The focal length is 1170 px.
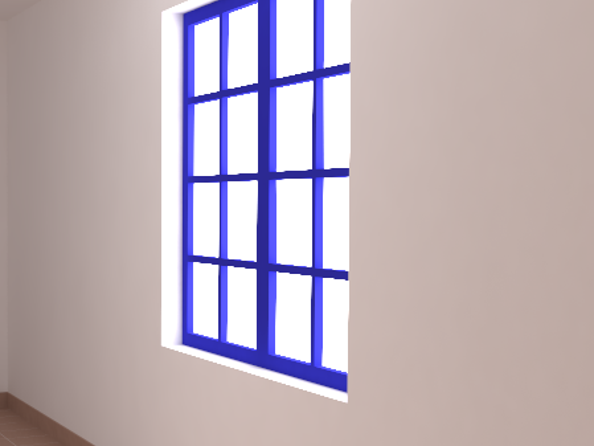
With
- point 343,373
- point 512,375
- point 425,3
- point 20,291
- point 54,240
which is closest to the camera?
point 512,375

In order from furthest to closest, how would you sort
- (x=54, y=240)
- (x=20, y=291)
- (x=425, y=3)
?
(x=20, y=291) → (x=54, y=240) → (x=425, y=3)

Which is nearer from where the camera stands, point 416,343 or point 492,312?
point 492,312

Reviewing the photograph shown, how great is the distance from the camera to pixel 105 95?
588 centimetres

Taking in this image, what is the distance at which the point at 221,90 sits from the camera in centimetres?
478

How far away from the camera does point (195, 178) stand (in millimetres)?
5045

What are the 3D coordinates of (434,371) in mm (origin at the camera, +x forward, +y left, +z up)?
(3139, -371, -400)

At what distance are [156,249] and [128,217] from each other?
1.35ft

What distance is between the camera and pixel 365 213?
349 cm

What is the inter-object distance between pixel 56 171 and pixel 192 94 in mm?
1848

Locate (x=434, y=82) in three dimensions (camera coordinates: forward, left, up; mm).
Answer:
(3145, -370, 377)

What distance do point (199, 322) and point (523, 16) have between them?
2.78 meters

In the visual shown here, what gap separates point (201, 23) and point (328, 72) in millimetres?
1269

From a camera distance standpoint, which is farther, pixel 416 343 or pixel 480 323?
pixel 416 343

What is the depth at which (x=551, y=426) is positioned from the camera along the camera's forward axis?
268 centimetres

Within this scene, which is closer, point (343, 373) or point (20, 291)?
point (343, 373)

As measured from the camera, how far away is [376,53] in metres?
3.44

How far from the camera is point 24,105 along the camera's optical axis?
7402 millimetres

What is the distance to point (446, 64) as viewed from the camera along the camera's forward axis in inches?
122

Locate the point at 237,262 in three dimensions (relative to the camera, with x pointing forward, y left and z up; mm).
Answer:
(4629, 229, -156)

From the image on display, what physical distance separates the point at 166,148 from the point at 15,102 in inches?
110

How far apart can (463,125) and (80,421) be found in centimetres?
386

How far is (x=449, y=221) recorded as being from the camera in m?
3.08
